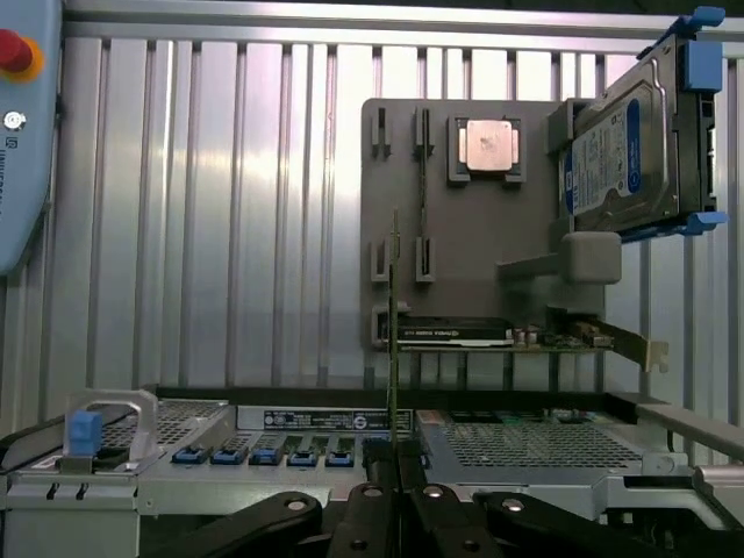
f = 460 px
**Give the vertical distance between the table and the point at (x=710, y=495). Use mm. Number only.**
162

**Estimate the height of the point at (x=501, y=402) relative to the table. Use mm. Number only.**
16

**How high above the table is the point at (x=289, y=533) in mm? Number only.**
300

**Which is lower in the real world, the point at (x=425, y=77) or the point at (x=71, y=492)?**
point at (x=425, y=77)

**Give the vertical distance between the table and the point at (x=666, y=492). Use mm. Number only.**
154

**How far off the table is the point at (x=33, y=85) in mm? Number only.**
33

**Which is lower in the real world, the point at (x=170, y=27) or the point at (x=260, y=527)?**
point at (x=170, y=27)

